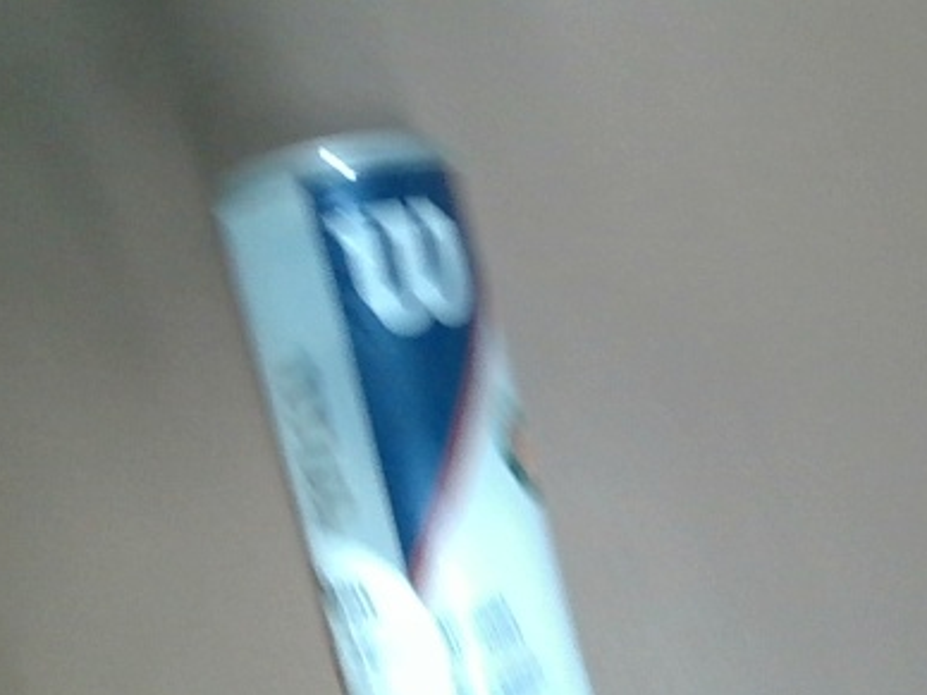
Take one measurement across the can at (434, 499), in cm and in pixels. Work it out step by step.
True size ~ 6.9 cm
Endpoints: (305, 536), (528, 474)
Size in the image = sqrt((528 - 305)**2 + (536 - 474)**2) = 231 px
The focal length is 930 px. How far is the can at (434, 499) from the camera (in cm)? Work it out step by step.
Depth = focal length * true size / size in the image = 930 * 6.9 / 231 = 27.8 cm
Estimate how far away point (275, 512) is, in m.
0.318
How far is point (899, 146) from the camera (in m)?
0.352
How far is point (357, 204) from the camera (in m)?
0.253
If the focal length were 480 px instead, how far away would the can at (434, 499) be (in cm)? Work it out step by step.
Depth = focal length * true size / size in the image = 480 * 6.9 / 231 = 14.3 cm
